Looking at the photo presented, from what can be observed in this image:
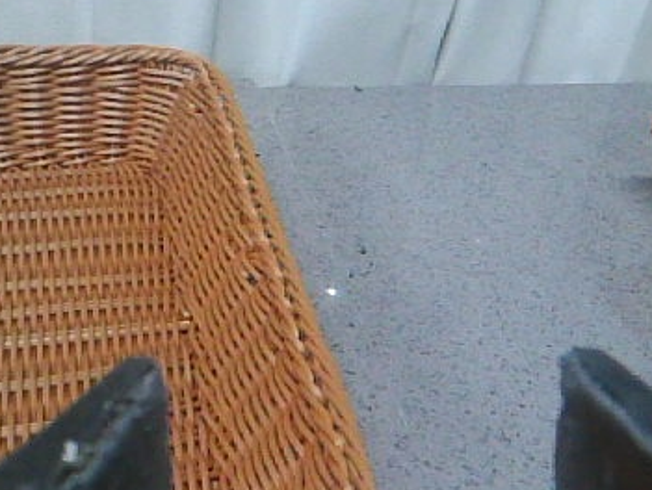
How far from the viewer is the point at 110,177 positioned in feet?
1.608

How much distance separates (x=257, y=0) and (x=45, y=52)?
6.85 inches

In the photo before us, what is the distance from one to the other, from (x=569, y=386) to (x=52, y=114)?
1.399 ft

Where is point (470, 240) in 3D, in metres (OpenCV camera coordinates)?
(0.083, -0.003, 0.522)

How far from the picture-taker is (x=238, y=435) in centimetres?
34.8

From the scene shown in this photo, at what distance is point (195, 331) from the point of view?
0.405 m

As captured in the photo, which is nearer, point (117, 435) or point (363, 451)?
point (117, 435)

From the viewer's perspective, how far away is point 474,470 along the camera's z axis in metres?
0.390

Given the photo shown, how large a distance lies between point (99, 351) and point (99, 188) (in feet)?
0.377

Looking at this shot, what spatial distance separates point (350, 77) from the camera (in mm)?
642

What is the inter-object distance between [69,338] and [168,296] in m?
0.049

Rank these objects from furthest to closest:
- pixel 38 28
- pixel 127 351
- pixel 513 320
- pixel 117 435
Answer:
pixel 38 28 > pixel 513 320 > pixel 127 351 > pixel 117 435

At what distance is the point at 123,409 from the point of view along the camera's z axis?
93 mm

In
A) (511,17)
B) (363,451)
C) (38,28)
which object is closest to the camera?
(363,451)

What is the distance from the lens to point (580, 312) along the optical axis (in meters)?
0.483

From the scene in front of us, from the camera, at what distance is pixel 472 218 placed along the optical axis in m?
0.539

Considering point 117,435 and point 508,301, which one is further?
point 508,301

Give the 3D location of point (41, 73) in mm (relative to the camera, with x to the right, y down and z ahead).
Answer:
(-147, -89, 477)

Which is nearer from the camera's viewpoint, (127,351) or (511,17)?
(127,351)

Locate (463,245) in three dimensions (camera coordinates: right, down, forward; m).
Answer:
(0.078, 0.001, 0.516)

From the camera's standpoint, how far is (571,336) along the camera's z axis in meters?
0.467

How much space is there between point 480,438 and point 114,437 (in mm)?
335

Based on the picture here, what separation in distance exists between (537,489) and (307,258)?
0.168m
